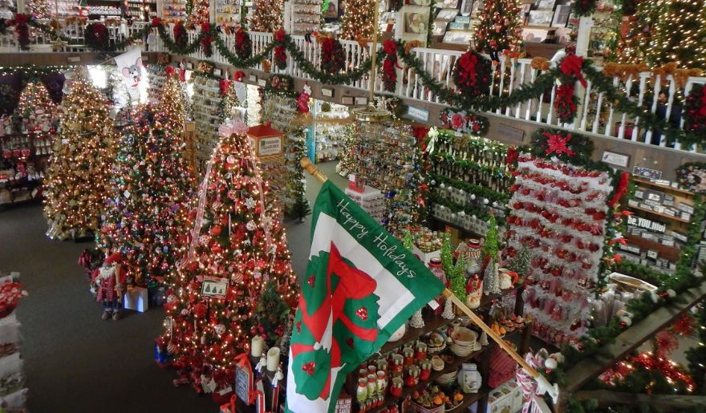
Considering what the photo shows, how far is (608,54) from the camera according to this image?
29.2 feet

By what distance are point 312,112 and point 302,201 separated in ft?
14.2

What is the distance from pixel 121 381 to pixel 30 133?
23.9ft

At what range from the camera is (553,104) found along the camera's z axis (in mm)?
5602

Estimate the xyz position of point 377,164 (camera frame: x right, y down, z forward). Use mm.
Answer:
(397, -677, 8781)

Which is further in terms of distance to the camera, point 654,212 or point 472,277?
point 654,212

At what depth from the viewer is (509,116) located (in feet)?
20.0

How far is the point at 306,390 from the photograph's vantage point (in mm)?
2793

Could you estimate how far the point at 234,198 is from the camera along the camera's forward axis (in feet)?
16.5

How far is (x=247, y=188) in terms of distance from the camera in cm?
505

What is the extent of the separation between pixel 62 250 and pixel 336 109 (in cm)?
796

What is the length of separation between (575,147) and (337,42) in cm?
400

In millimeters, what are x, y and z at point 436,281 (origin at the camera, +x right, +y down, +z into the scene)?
(399, 355, 2578)

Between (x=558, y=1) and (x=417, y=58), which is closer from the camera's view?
(x=417, y=58)

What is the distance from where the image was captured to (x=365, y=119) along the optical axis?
529 cm

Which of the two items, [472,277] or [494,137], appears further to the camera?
[494,137]

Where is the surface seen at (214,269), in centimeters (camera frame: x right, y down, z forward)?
(-132, 60, 517)

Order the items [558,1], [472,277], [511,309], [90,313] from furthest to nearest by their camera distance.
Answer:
[558,1] > [90,313] > [511,309] > [472,277]

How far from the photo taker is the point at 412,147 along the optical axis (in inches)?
341

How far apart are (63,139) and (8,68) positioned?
4.77m

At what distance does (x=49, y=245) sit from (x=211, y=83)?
4.60 meters

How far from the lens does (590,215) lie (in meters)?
6.26

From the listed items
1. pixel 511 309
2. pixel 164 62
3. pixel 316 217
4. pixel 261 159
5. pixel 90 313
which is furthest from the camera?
pixel 164 62
